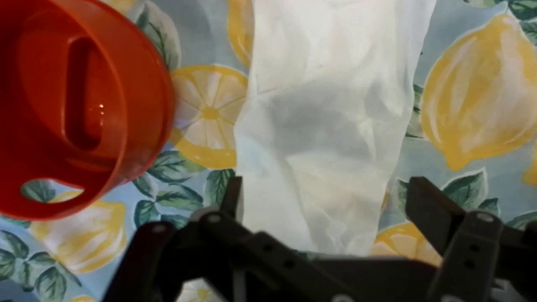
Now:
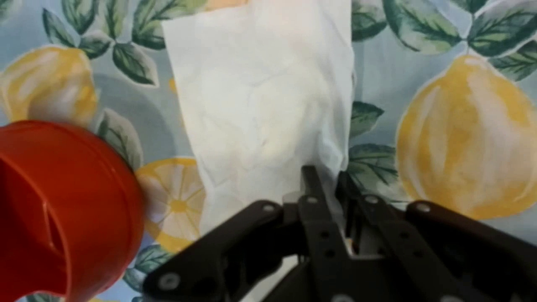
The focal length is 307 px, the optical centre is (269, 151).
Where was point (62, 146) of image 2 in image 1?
[114, 22]
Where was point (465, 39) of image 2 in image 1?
[506, 0]
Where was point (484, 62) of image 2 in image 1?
[516, 24]
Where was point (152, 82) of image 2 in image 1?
out of view
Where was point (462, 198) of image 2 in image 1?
[467, 140]
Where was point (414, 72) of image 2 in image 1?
[458, 21]
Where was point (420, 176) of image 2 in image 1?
[437, 116]
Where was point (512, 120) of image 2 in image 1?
[523, 78]
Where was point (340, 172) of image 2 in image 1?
moved
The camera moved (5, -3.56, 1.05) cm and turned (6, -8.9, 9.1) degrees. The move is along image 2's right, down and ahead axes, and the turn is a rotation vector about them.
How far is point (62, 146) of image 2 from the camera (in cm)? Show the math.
Same point in image 1: (114, 22)
Lens distortion: small
Without the rotation = (114, 22) rotated by (-6, 8.9, -9.1) degrees = (160, 85)
Disparity in x = 160 - 62 = 98 px
Pixels from centre = 160 - 269 = -109 px
Depth = (focal length * move right - pixels from centre * move ahead) / disparity = (307 * 5 - (-109) * 1.05) / 98 = (1535 - (-114.45)) / 98 = 1649.45 / 98 = 16.8 cm
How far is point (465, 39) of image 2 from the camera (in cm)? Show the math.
Same point in image 1: (506, 0)
Lens distortion: small
Without the rotation = (506, 0) rotated by (-6, 8.9, -9.1) degrees = (548, -21)
Disparity in x = 548 - 465 = 83 px
Pixels from centre = 548 - 269 = 279 px
Depth = (focal length * move right - pixels from centre * move ahead) / disparity = (307 * 5 - 279 * 1.05) / 83 = (1535 - 292.95) / 83 = 1242.05 / 83 = 15.0 cm
